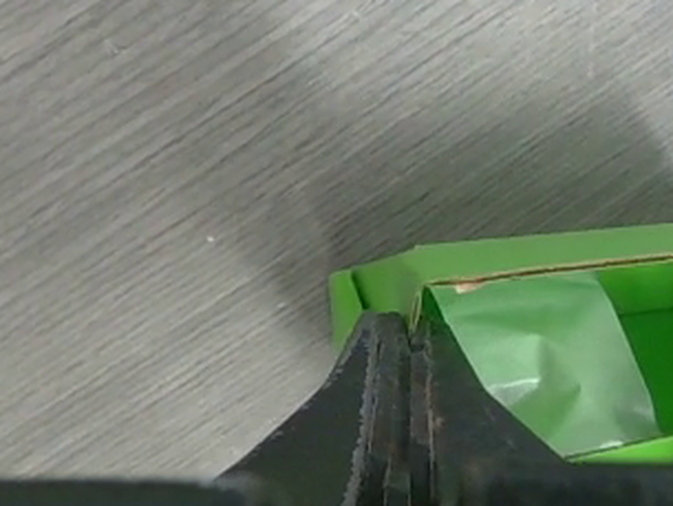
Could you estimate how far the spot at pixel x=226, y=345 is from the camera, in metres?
0.234 metres
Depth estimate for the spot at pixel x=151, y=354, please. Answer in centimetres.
23.1 centimetres
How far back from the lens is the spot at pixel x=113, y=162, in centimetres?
21.5 centimetres
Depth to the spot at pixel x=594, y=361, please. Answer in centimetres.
19.8 centimetres
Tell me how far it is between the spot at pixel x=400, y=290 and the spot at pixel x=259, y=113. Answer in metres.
0.072 metres
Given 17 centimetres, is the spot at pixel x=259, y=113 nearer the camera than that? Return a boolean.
false
